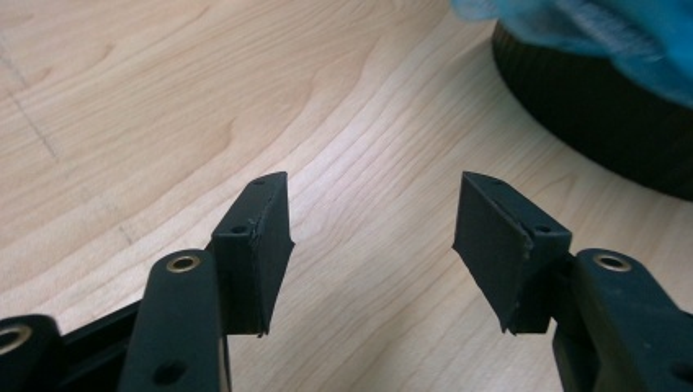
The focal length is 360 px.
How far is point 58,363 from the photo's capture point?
0.057 metres

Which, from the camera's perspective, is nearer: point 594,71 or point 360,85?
point 594,71

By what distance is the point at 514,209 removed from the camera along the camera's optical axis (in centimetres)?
8.2

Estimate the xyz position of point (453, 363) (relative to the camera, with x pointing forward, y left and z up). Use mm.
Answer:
(120, -37, -57)

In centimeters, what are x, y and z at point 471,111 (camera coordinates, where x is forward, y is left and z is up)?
(18.9, -6.8, 4.5)

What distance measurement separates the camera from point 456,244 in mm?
110

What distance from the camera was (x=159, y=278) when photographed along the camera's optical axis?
0.216ft

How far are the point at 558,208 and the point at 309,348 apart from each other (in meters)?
0.121

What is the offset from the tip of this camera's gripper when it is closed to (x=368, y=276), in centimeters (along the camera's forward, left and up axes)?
(2.4, 0.2, -2.5)

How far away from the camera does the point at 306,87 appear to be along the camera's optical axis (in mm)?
192

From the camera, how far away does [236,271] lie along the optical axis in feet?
0.246

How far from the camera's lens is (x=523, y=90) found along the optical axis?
0.613ft

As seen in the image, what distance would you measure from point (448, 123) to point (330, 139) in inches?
2.44

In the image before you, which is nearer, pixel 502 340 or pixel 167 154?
pixel 502 340

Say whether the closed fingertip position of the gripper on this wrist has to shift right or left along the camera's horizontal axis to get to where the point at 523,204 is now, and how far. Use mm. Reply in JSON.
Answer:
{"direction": "right", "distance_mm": 32}

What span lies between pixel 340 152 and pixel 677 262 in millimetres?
147

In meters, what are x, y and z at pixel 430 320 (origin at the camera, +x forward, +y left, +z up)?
(0.128, -0.031, -0.046)

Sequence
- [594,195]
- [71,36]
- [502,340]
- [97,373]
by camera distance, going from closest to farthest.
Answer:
[97,373], [502,340], [594,195], [71,36]

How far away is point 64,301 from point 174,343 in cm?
10.6

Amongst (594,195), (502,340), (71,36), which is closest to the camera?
(502,340)

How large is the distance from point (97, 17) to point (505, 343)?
0.286 metres

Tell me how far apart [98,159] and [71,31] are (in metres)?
0.111

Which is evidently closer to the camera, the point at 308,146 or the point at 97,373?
the point at 97,373

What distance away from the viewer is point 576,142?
0.172m

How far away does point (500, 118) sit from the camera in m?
0.186

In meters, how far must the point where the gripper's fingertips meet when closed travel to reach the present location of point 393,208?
0.042

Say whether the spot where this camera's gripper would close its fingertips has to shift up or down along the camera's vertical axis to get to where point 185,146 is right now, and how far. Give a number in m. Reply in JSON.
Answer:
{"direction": "up", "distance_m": 0.030}
